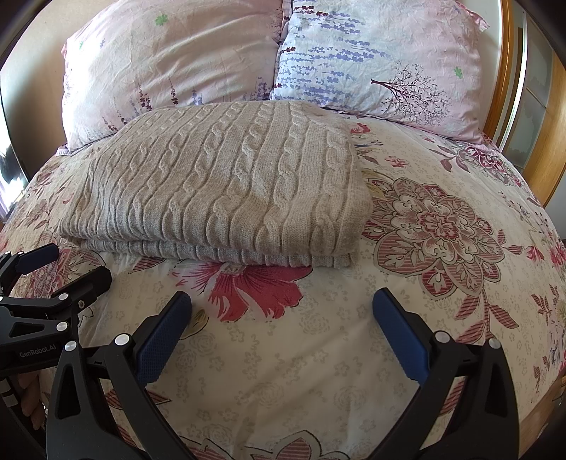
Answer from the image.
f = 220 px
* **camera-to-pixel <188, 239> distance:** 106 millimeters
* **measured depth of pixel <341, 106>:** 295 millimeters
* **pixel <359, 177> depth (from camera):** 107 millimeters
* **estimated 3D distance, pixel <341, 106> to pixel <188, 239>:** 309 millimeters
